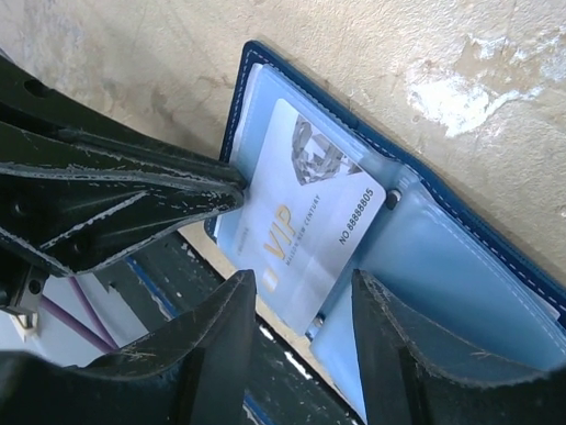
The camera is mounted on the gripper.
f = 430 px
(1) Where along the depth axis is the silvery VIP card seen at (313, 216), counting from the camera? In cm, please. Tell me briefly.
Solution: Close to 15.6 cm.
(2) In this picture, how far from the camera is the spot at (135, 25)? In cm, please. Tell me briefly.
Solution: Depth: 22.5 cm.
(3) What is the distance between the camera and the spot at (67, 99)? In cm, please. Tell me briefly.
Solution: Depth: 16.0 cm.
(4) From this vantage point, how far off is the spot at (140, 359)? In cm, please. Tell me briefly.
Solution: Depth: 7.3 cm.
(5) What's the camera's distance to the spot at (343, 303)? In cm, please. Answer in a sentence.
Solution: I'd estimate 15.8 cm.
